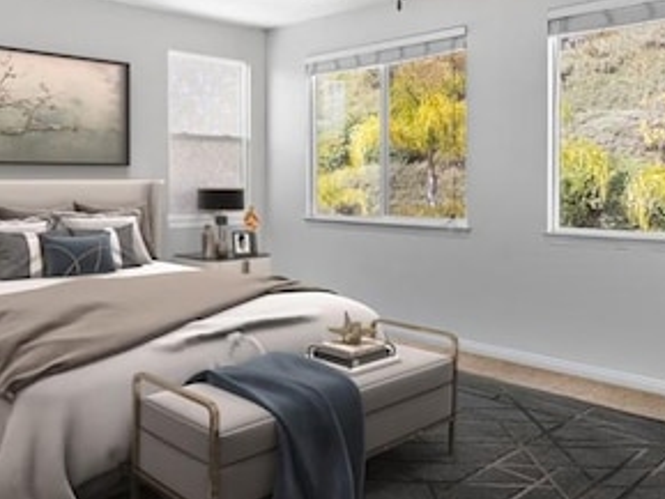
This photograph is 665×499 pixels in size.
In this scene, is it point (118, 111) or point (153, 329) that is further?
point (118, 111)

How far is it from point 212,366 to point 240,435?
2.20 feet

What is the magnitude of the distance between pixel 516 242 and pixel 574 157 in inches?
26.5

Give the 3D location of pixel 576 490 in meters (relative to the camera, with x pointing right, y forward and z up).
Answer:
(0.99, 2.77, -0.98)

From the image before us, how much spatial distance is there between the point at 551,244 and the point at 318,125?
8.29 feet

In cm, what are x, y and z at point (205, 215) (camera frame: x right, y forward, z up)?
(-109, 615, 30)

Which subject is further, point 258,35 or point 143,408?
point 258,35

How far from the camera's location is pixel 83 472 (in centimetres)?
252

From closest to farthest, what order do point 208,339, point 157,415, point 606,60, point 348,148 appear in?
1. point 157,415
2. point 208,339
3. point 606,60
4. point 348,148

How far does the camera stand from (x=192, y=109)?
607 centimetres

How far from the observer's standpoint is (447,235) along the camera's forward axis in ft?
16.9

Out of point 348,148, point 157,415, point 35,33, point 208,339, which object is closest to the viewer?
point 157,415

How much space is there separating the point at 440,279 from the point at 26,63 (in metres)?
3.31

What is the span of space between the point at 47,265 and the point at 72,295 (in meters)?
1.08

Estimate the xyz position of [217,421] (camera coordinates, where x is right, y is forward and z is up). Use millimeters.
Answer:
(-349, 2159, -530)

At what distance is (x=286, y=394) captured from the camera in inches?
97.0

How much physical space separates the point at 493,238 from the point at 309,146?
209 cm

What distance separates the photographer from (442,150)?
5.21 meters

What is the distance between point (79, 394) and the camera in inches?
98.7

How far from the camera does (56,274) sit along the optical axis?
167 inches

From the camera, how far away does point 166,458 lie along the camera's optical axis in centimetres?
240

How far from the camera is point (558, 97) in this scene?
4.50 metres

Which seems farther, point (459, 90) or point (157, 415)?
point (459, 90)
